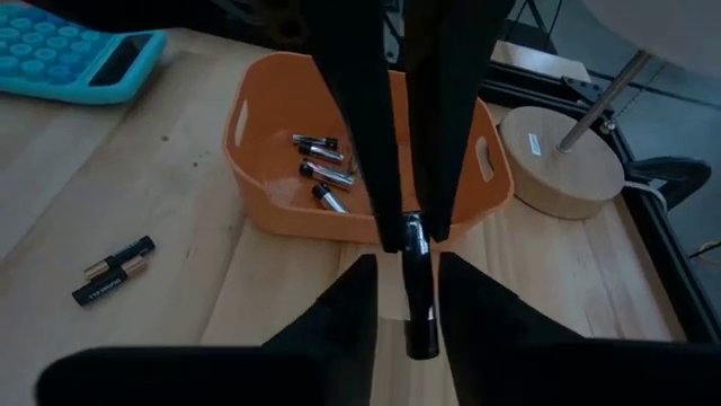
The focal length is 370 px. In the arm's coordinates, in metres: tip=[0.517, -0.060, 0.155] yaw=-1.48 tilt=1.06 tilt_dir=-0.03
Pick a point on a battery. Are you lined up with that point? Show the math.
Battery: pixel (414, 229)
Going straight down, the gripper lands at: (398, 267)
Error right in the picture ~ 0.003 m
Error up in the picture ~ 0.006 m
Picture right, in the arm's axes = (cos(yaw), sin(yaw)) = (cos(-1.48), sin(-1.48)) = (0.091, -0.996)
Picture up, in the arm's axes = (-sin(yaw), cos(yaw)) = (0.996, 0.091)
Move = error right * picture right + error up * picture up = 0.003 * (0.091, -0.996) + 0.006 * (0.996, 0.091) = (0.006, -0.002) m
New position = tip + move = (0.517, -0.060) + (0.006, -0.002) = (0.523, -0.062) m
Length of the move = sqrt(0.006**2 + (-0.002)**2) = 0.006 m
Lined up (within 0.02 m)? 0.006 < 0.02, so yes
